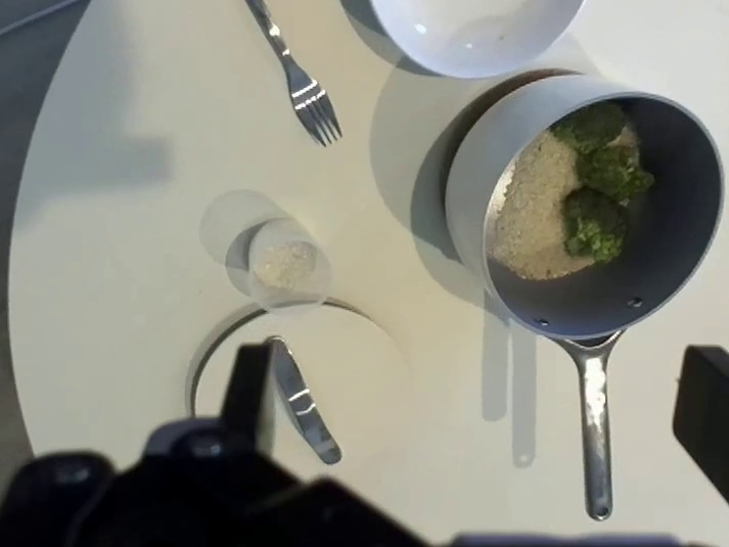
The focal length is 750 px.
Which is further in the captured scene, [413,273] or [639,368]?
[639,368]

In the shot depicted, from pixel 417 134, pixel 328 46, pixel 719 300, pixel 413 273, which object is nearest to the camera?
pixel 328 46

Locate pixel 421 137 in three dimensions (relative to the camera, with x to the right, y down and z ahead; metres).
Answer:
(0.049, -0.117, 0.649)

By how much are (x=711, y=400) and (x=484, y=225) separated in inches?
16.57

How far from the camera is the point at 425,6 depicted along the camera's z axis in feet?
1.97

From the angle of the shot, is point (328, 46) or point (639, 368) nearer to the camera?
point (328, 46)

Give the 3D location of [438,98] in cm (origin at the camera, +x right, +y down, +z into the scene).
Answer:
(6.2, -14.7, 64.0)

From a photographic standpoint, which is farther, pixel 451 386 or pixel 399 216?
pixel 451 386

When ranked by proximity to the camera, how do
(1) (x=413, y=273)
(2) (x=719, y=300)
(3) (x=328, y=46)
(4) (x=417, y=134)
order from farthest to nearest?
(2) (x=719, y=300) → (1) (x=413, y=273) → (4) (x=417, y=134) → (3) (x=328, y=46)

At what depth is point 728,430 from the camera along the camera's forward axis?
0.14m

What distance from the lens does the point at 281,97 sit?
60.4 centimetres

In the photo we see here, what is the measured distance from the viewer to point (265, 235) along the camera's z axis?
0.65 metres

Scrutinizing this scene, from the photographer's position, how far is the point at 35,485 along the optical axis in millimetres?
102

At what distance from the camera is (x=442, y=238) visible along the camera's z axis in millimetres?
695

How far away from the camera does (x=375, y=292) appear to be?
702 mm

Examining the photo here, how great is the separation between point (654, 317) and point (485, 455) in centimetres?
23.4

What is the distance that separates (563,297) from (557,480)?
0.944ft

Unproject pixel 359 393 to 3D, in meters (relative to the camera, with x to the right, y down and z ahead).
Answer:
(-0.005, 0.116, 0.725)

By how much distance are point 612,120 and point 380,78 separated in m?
0.20

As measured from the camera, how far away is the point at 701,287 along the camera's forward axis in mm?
812

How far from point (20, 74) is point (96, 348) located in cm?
104.8

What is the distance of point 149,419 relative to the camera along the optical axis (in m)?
0.70

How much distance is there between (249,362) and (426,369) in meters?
0.62
